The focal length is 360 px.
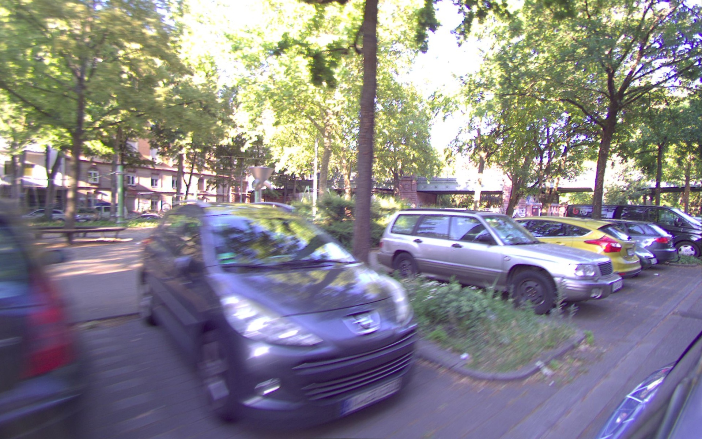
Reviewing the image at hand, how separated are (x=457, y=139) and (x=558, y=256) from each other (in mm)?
16528

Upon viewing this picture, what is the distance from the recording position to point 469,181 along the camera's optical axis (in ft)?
173

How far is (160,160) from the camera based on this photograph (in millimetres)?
43956

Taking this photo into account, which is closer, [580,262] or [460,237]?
[580,262]

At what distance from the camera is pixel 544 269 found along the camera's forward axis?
5.54 metres

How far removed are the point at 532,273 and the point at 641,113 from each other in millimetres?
17904

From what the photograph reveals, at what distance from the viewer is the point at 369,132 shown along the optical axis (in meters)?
6.10

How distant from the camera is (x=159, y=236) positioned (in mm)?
4445

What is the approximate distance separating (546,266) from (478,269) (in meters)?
1.02

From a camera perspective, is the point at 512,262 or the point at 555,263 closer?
the point at 555,263

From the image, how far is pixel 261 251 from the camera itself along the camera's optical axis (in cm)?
447

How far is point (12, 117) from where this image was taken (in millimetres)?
17181

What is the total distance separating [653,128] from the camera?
19.6 meters

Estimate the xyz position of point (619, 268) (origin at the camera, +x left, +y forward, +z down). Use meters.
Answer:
(-4.42, 5.87, 0.83)

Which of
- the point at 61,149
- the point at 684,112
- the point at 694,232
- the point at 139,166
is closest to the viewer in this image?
the point at 694,232

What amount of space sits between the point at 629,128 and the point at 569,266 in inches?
889

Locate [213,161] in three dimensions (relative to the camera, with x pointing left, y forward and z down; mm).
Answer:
(16387, 44837, -6444)

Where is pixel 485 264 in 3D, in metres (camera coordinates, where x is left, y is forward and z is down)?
(-2.36, 6.17, 0.80)

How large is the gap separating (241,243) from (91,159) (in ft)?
138

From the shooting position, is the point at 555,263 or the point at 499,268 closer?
the point at 555,263

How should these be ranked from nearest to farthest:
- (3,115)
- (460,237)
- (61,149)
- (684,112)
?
(460,237) → (3,115) → (684,112) → (61,149)

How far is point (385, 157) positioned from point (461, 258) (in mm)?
36019

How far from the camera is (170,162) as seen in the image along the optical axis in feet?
162
